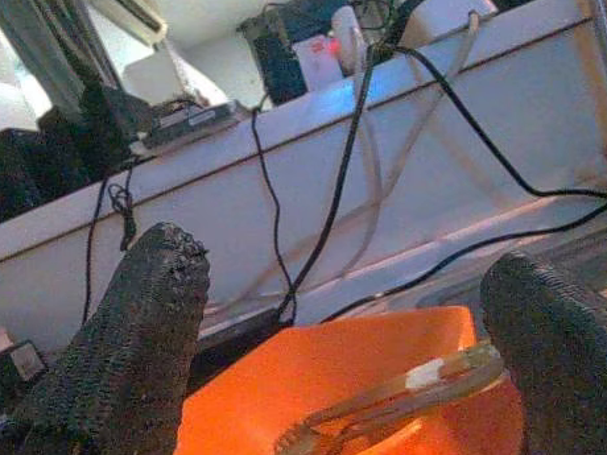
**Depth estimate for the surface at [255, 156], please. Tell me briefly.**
The surface at [255, 156] sits about 21.7 inches away.

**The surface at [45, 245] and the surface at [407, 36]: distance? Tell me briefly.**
17.4 inches

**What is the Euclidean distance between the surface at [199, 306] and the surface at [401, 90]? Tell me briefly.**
Close to 18.6 inches.

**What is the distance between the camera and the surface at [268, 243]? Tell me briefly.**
Roughly 22.2 inches.

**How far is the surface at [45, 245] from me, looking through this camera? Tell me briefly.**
Estimated at 22.9 inches.

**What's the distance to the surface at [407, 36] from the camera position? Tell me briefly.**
21.3 inches or so.

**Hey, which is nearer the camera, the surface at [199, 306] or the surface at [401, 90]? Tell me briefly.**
Should be the surface at [199, 306].

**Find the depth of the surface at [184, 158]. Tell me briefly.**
Roughly 21.8 inches from the viewpoint.

